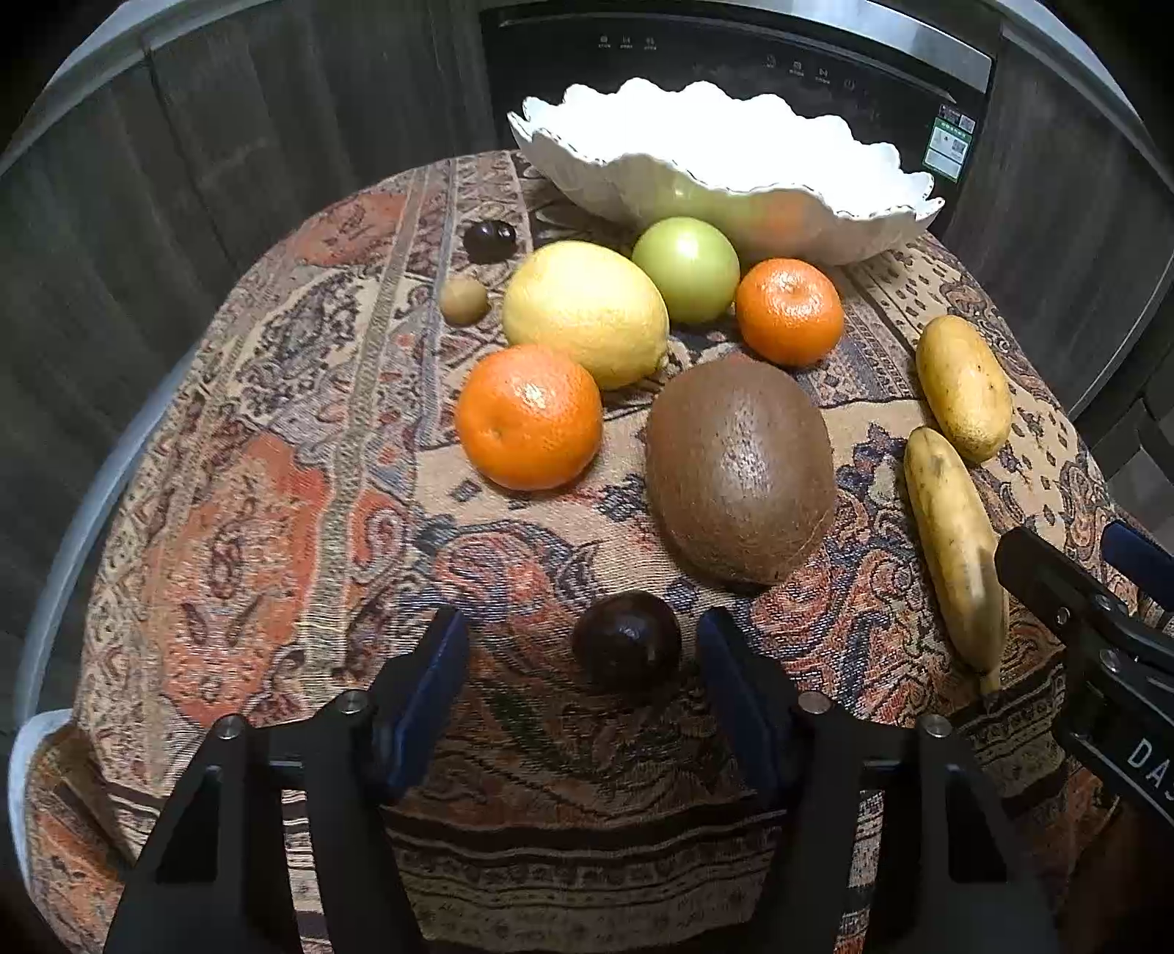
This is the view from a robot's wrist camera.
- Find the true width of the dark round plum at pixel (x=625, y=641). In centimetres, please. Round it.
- 3 cm
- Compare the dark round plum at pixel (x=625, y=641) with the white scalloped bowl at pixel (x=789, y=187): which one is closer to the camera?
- Looks like the dark round plum.
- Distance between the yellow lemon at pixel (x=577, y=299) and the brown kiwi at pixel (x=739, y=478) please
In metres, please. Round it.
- About 0.08 m, straight-line.
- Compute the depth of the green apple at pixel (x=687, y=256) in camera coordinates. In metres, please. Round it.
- Maybe 0.16 m.
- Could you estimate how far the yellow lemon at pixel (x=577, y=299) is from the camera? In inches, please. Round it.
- It's about 5 in away.
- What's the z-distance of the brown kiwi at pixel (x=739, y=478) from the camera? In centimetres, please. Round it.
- Somewhere near 10 cm.
